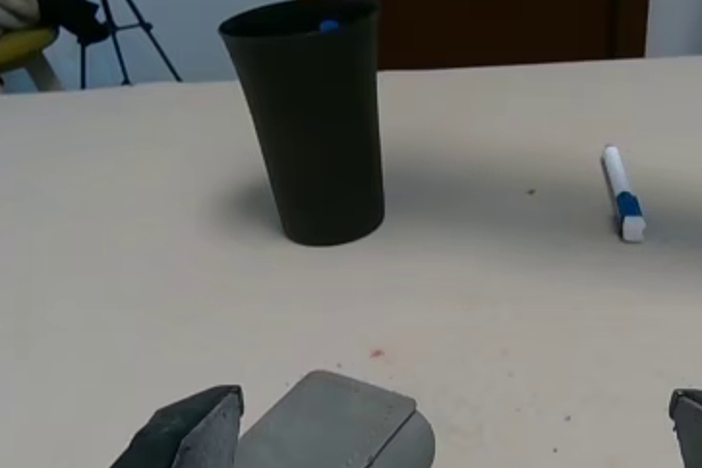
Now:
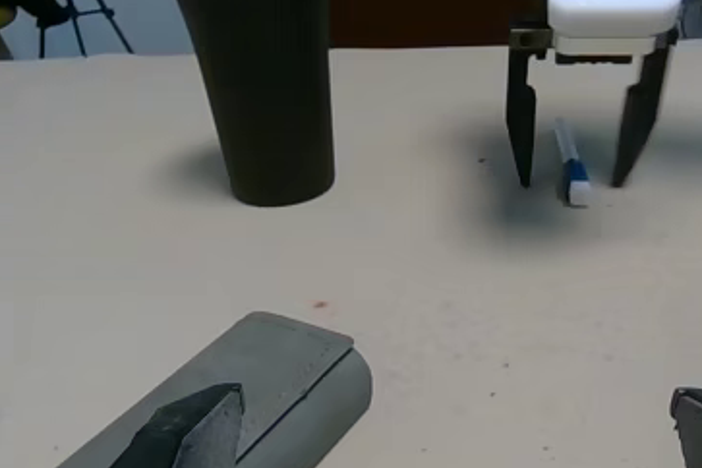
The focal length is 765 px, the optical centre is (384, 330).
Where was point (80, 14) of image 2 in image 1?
[119, 29]
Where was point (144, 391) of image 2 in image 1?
hidden
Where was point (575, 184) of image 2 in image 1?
[628, 219]
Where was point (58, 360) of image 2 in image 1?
[123, 414]
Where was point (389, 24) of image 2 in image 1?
[425, 29]
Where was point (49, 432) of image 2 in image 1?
out of view
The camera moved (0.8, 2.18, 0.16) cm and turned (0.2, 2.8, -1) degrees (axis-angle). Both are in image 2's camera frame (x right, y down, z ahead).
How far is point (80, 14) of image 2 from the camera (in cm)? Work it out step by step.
Same point in image 1: (119, 29)
Lens distortion: small
Corrected for the turn = (119, 29) rotated by (-0.2, -2.8, 1) degrees = (82, 22)
Parallax in y = 22 - 14 = 8 px, too small to triangulate
Estimated depth ≈ 217.9 cm
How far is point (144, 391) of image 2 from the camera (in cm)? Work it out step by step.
Same point in image 1: hidden, so can't triangulate
Estimated depth ≈ 28.9 cm
